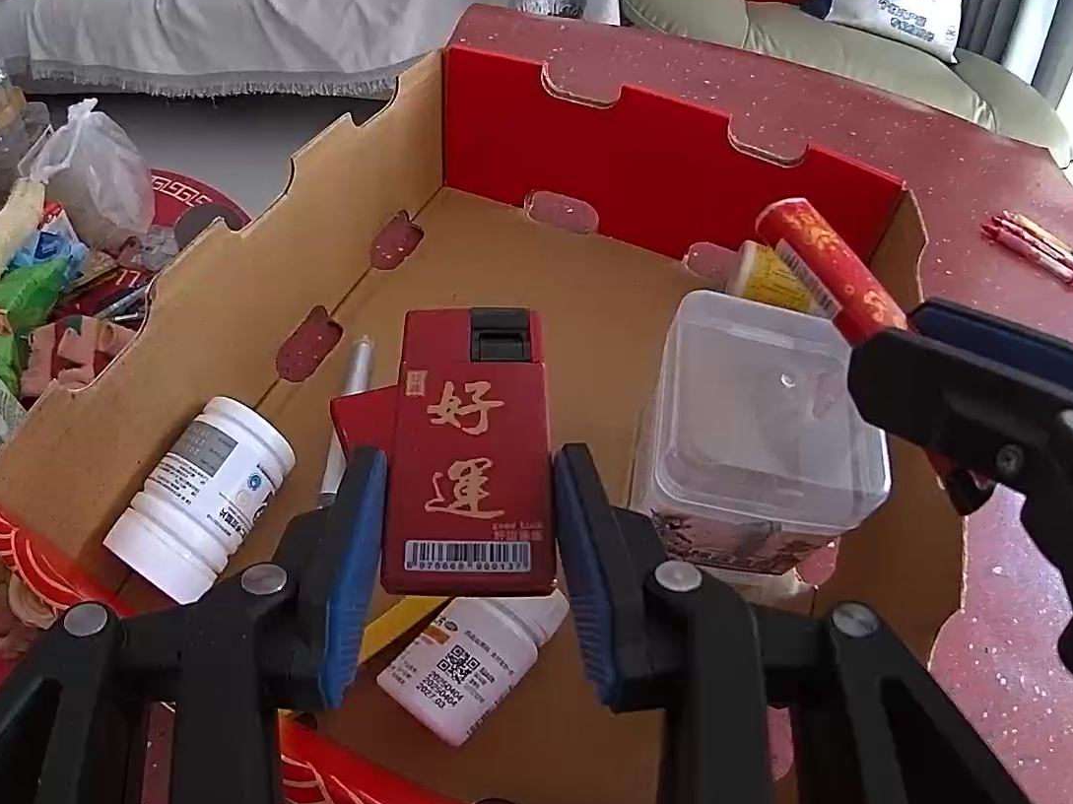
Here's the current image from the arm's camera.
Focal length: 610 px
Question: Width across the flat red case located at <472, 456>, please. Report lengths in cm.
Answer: Something like 3.2 centimetres.

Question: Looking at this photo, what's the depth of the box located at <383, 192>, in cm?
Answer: 28.8 centimetres or so.

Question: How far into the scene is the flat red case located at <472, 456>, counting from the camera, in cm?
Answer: Looks like 12.0 centimetres.

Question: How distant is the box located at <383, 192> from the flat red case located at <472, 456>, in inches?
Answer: I'd say 7.6 inches.

